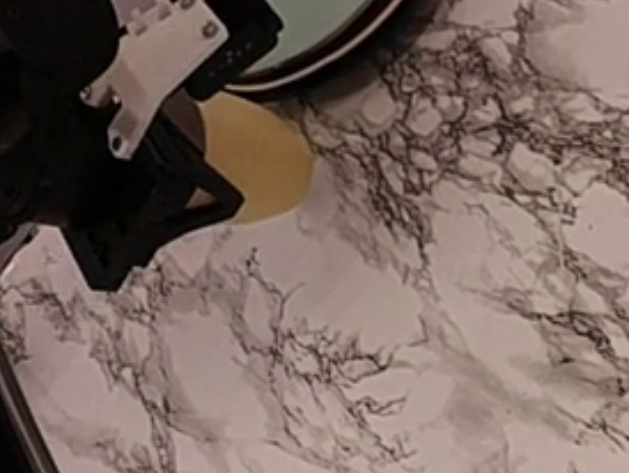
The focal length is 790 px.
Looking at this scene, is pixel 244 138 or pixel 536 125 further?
pixel 536 125

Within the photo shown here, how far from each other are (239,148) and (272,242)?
13.2 centimetres

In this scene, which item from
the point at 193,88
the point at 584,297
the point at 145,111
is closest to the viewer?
the point at 145,111

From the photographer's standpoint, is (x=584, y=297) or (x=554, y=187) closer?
(x=584, y=297)

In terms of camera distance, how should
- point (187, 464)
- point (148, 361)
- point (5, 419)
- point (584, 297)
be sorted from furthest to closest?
point (5, 419), point (148, 361), point (187, 464), point (584, 297)

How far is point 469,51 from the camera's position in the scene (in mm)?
521

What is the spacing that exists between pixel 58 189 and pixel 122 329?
0.912 ft

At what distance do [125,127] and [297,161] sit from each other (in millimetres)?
139

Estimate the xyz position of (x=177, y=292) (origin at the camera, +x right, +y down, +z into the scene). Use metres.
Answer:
(-0.099, 0.041, 0.569)

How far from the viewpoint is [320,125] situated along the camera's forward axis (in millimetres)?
568

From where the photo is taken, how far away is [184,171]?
1.162 ft

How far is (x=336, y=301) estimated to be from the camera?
0.485 metres

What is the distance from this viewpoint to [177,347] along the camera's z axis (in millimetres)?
544

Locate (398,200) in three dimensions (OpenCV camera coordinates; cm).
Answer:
(5.3, -2.2, 49.5)

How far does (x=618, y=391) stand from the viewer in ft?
1.180

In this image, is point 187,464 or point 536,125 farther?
point 187,464

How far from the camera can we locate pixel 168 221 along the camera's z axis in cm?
37.6

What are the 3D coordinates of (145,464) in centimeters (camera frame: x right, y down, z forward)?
(-11.5, 15.2, 51.0)

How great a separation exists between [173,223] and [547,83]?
246 millimetres

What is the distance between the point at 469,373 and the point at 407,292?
0.067 metres

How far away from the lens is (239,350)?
511mm

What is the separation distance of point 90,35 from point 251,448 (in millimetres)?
290

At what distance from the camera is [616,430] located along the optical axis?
0.351 meters
